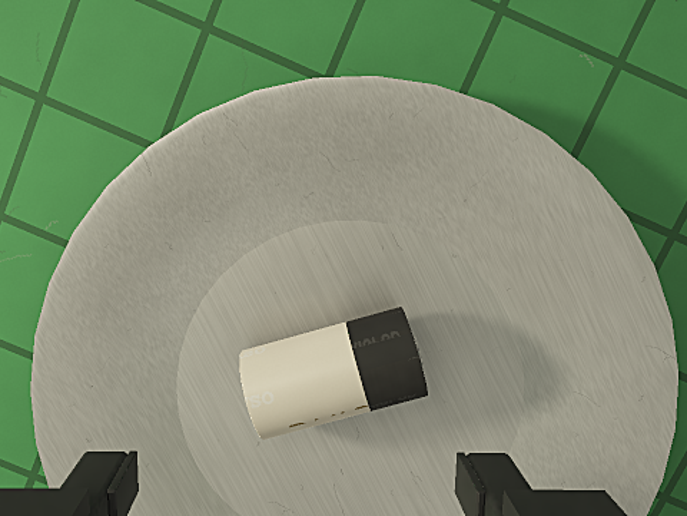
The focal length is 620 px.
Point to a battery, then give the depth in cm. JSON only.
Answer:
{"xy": [332, 373], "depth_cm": 20.9}

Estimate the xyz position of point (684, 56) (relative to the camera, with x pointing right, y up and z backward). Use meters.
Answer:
(0.124, 0.073, -0.234)

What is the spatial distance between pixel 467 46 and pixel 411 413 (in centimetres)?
14.1

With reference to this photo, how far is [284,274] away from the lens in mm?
236

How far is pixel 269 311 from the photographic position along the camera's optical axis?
238mm

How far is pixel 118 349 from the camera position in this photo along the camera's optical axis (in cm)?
23.0

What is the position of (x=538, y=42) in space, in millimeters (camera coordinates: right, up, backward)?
(71, 79, -231)

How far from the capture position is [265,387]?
0.210 m

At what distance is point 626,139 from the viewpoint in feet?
0.781

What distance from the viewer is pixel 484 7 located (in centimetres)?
22.9

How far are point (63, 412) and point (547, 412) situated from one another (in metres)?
0.185

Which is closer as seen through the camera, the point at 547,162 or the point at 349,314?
the point at 547,162

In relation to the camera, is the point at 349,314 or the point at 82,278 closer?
the point at 82,278

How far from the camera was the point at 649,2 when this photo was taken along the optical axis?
231mm

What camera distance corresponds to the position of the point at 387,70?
23.0 cm

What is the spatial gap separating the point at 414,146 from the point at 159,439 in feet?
0.488

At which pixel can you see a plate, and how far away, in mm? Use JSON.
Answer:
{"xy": [342, 242], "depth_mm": 235}

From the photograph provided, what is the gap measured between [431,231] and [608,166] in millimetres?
71
